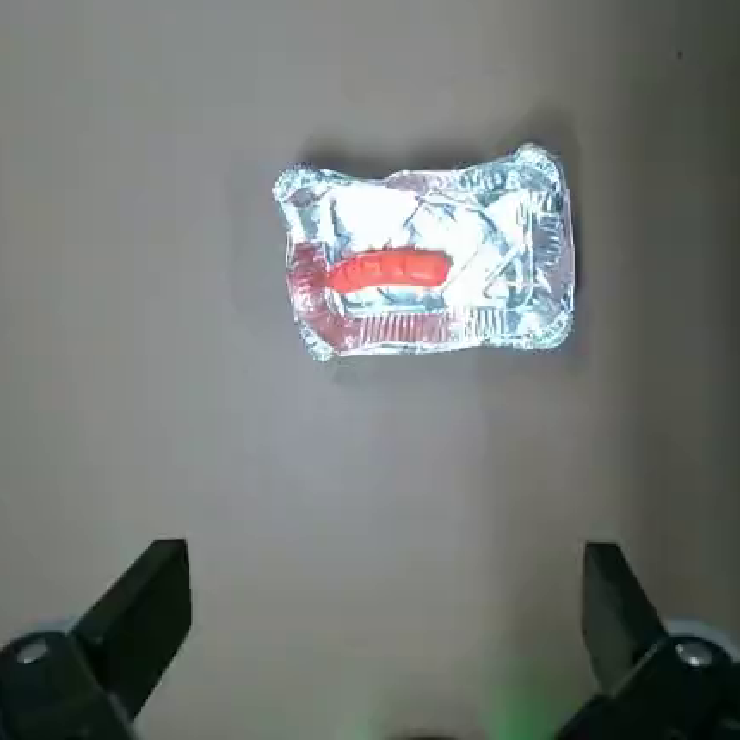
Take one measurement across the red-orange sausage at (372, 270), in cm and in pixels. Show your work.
Actual span ≈ 10.3 cm
Edge pixels: (328, 274), (450, 264)
Span in the image = √((450 - 328)² + (274 - 264)²) = 122 px
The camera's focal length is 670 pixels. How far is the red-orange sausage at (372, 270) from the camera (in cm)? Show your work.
Distance = focal length · actual span / span in the image = 670 · 10.3 / 122 = 56.6 cm
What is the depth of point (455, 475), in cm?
61.1
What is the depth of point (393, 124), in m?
0.540
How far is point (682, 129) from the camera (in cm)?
52.9
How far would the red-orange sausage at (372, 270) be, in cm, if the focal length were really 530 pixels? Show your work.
Distance = focal length · actual span / span in the image = 530 · 10.3 / 122 = 44.7 cm
